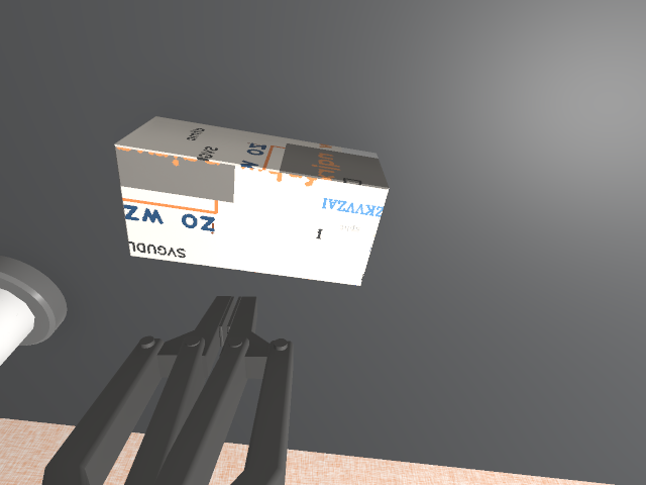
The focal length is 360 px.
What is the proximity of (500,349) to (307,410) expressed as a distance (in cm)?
22.0

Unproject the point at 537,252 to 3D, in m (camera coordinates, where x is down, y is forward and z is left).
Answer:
(0.008, 0.298, -0.176)

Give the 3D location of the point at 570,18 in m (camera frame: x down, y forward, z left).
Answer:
(-0.128, 0.209, -0.142)

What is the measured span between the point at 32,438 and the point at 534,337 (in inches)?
27.64

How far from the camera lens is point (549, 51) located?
21.8cm

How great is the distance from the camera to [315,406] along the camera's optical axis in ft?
1.359

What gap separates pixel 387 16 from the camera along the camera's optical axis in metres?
0.208

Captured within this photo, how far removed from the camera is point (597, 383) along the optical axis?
0.392 m

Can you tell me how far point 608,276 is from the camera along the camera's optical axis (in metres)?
0.312

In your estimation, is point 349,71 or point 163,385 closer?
point 349,71

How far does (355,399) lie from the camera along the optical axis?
40.7cm

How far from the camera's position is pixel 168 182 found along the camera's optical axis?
20.1 centimetres

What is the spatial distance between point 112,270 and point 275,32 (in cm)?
23.0

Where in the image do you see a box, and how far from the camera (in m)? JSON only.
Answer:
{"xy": [249, 200], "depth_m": 0.207}

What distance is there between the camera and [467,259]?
30.2 cm

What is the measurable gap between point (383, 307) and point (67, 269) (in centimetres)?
27.4

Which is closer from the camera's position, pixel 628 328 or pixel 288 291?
pixel 288 291

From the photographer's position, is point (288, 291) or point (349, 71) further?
point (288, 291)
